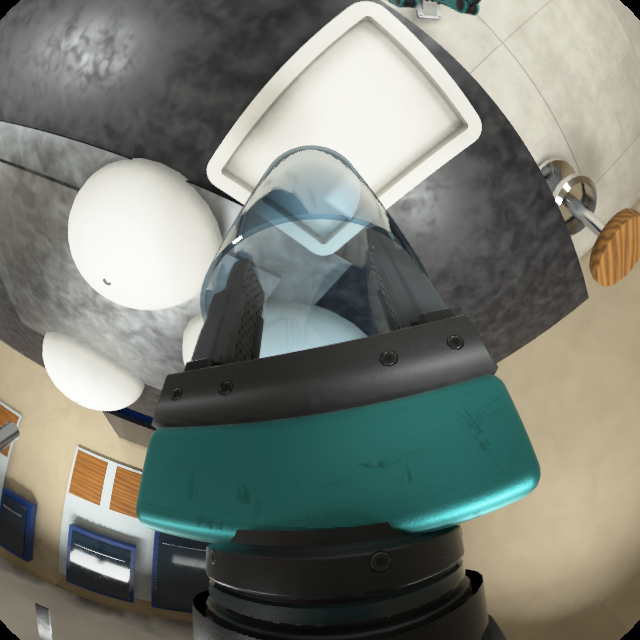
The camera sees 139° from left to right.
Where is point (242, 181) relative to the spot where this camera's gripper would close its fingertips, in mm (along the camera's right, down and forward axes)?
(-118, -186, 217)

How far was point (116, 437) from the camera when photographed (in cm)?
233.3

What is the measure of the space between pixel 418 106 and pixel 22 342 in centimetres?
195.3

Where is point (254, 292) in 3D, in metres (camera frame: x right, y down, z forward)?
(-0.036, -0.015, 0.141)

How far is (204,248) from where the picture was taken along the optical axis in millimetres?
409

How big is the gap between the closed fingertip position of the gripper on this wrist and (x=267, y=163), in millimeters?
298

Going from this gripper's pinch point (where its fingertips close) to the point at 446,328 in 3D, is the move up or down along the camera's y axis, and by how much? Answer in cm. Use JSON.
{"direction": "down", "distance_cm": 3.5}

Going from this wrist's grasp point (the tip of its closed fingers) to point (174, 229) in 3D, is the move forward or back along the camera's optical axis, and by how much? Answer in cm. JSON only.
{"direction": "forward", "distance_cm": 19.9}

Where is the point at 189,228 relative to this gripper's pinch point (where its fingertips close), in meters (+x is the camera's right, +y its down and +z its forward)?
(-0.203, -0.112, 0.219)

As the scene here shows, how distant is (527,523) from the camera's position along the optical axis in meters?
1.091

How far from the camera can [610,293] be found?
1.135 metres

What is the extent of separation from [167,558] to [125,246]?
3.309m

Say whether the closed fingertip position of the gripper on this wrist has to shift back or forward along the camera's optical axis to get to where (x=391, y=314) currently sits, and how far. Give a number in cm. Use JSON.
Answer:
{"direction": "back", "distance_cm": 3.4}

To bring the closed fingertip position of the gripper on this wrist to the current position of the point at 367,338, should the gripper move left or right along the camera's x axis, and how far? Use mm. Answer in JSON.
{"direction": "right", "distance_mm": 17}

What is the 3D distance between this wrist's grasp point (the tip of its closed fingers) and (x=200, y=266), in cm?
34.3

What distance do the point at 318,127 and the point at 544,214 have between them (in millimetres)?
477

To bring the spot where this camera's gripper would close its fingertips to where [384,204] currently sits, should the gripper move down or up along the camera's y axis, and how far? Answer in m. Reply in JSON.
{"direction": "up", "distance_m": 0.148}

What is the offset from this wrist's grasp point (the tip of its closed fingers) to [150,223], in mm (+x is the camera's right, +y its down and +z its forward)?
(-249, -111, 171)

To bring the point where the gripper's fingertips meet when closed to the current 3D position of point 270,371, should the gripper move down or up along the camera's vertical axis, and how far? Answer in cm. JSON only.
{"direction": "down", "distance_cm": 4.7}

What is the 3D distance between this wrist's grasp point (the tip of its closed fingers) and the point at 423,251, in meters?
0.402
